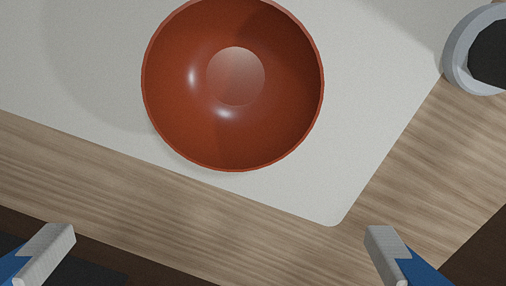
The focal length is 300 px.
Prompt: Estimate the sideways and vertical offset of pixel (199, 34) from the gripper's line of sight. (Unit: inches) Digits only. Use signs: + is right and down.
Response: -1.5, -2.2

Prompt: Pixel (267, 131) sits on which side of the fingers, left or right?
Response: right

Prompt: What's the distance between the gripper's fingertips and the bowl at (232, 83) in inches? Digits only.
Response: 9.4

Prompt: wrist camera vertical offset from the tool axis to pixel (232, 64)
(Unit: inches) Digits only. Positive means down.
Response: -1.0

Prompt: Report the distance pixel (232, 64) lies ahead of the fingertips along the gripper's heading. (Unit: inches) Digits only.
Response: 9.4

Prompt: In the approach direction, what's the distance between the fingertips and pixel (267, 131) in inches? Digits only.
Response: 8.6

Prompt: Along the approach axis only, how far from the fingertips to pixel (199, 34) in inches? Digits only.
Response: 8.8

